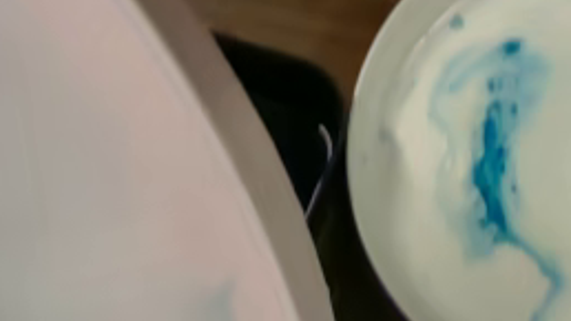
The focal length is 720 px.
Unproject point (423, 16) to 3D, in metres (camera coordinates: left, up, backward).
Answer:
(-0.056, 0.058, -0.284)

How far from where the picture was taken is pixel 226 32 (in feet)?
1.070

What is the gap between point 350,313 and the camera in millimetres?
278

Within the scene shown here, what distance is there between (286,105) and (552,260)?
0.123m

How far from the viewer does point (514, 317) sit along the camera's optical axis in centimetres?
26.5

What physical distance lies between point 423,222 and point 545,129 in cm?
6.1

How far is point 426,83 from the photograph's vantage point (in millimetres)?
281

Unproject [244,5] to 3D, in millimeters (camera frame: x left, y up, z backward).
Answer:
(18, 71, -328)

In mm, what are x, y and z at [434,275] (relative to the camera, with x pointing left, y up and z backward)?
(-58, -44, -272)

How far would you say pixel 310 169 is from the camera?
29.2 centimetres

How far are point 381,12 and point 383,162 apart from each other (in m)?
0.078

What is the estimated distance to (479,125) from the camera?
11.03 inches

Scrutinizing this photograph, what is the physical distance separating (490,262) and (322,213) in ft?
0.224

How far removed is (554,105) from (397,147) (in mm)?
65

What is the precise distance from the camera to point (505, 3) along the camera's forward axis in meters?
0.282

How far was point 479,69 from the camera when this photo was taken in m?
0.281

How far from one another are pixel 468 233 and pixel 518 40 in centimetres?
7.9

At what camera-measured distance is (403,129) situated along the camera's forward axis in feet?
0.913
